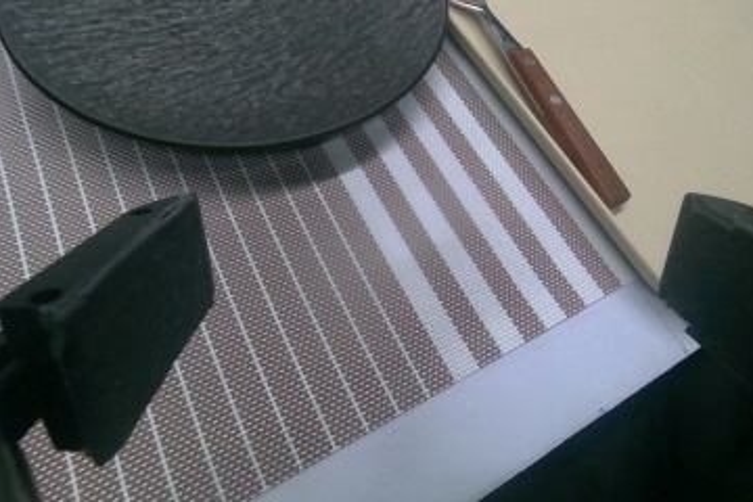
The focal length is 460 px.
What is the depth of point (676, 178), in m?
0.229
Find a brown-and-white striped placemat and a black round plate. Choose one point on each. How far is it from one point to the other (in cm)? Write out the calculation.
Brown-and-white striped placemat: at (408, 245), depth ~ 19.6 cm
Black round plate: at (212, 74), depth ~ 20.7 cm
Difference across the image ~ 12.0 cm
Depth difference = 20.7 - 19.6 = 1.1 cm
Straight-line distance = sqrt(difference across the image**2 + depth difference**2) = sqrt(12.0**2 + 1.1**2) = 12.1 cm
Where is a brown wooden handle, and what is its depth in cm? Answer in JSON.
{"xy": [565, 130], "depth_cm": 22.3}
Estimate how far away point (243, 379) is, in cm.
16.3
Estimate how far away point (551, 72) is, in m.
0.252
